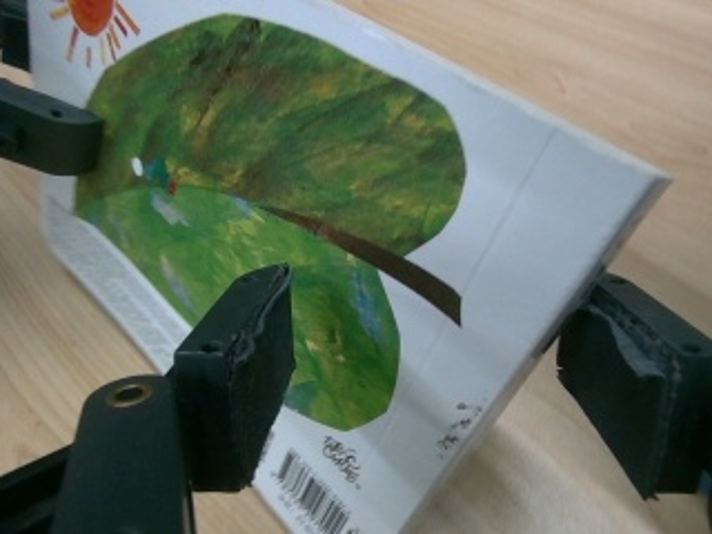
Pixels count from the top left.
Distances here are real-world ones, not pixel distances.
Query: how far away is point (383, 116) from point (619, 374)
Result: 2.2 inches
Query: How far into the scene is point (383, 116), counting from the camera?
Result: 3.2 inches
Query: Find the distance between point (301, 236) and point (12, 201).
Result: 8.4 inches
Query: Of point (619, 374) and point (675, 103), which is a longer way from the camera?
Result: point (675, 103)
